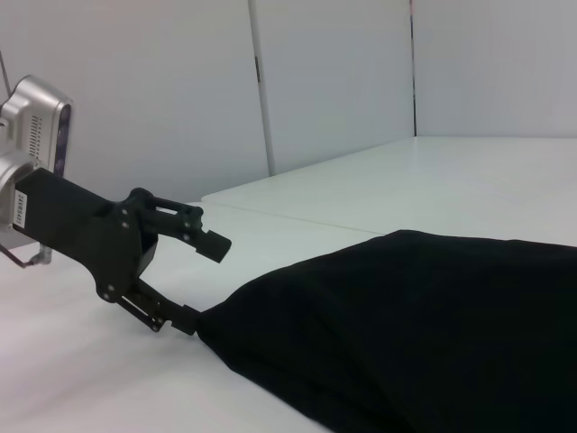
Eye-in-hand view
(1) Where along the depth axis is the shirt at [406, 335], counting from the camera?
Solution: approx. 37.3 cm
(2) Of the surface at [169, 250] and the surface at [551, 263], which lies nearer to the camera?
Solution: the surface at [551, 263]
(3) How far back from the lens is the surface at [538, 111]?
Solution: approx. 104.5 cm
